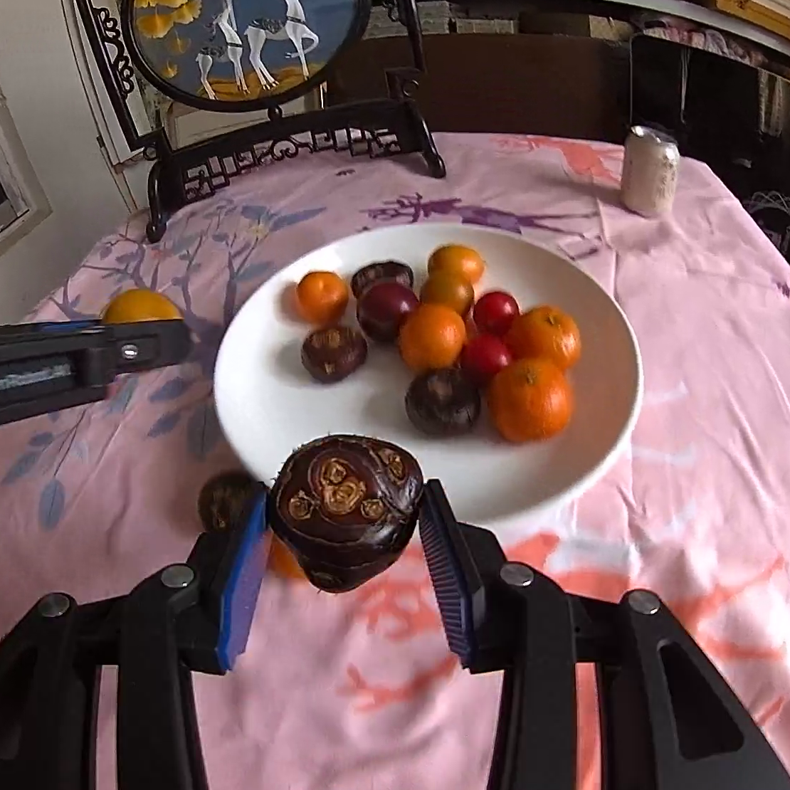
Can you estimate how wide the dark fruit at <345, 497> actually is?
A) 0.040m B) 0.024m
A
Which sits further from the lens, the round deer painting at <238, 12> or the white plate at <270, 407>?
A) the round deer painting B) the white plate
A
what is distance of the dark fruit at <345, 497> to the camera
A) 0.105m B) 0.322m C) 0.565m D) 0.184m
A
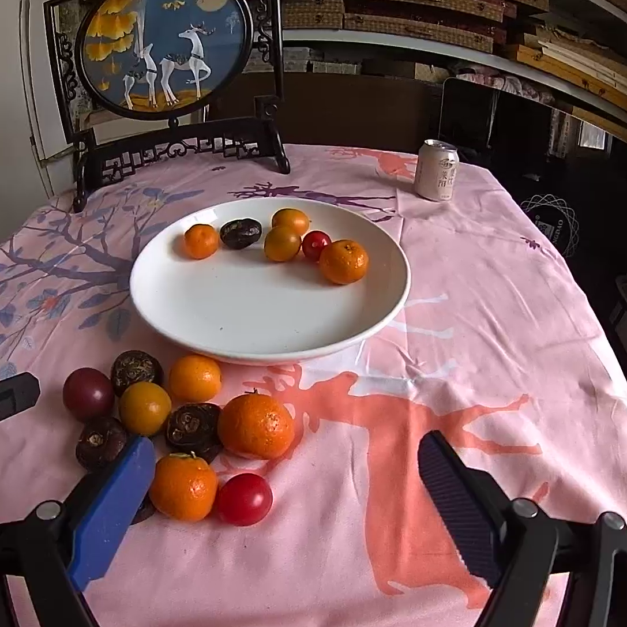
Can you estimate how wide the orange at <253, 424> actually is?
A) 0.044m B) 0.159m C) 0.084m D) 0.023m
A
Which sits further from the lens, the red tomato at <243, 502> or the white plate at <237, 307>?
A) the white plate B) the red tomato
A
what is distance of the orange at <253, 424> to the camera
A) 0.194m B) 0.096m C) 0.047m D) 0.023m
A
